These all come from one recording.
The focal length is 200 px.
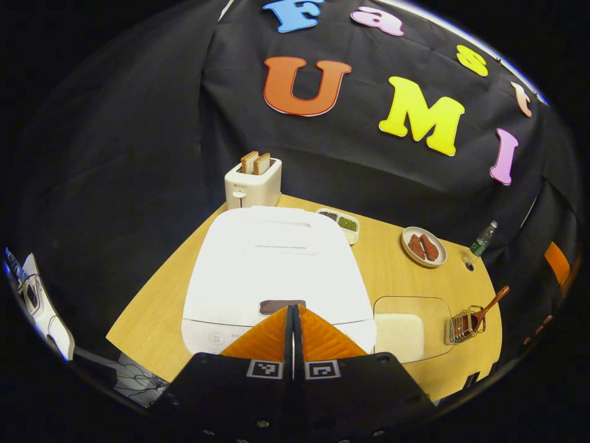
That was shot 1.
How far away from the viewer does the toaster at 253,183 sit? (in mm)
The camera is 447 millimeters from the toaster at 253,183.
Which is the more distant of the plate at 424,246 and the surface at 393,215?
Looks like the surface at 393,215.
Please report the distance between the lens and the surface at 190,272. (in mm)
374 millimeters or so.
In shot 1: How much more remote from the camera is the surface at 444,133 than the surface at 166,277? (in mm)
It's 159 millimeters deeper.
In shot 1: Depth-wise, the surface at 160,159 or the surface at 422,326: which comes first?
The surface at 422,326 is nearer.
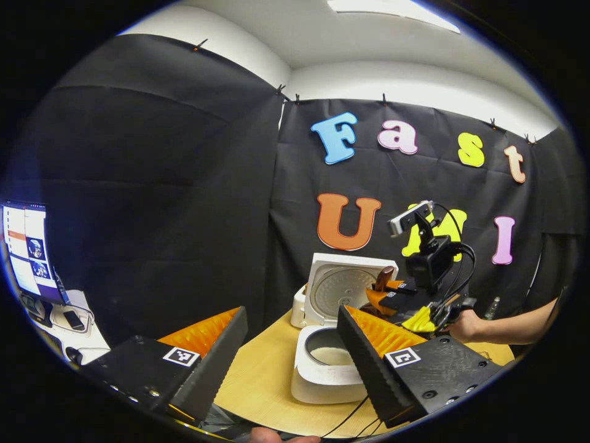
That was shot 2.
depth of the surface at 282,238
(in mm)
The surface at 282,238 sits about 978 millimeters away.
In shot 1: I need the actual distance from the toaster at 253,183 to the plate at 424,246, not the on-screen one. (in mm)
Looks like 553 millimeters.
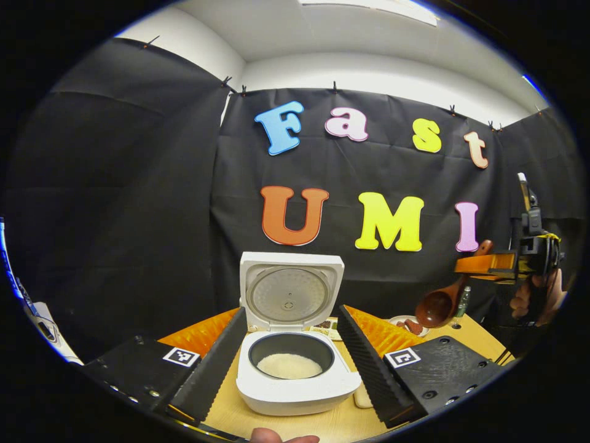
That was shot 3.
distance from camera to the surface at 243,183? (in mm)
It's 885 millimeters away.
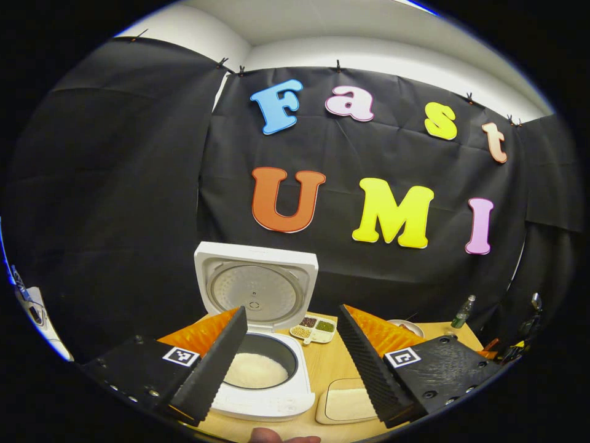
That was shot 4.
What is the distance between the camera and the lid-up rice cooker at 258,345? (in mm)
Around 370 millimeters.
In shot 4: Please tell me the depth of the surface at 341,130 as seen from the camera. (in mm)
Roughly 719 millimeters.
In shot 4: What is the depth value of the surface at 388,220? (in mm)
Close to 716 millimeters.
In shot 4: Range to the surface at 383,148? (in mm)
Around 696 millimeters.
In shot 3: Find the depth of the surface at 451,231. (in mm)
That's 746 millimeters.
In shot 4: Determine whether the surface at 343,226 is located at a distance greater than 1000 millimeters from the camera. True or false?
False
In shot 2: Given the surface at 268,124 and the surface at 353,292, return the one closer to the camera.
The surface at 353,292, I think.
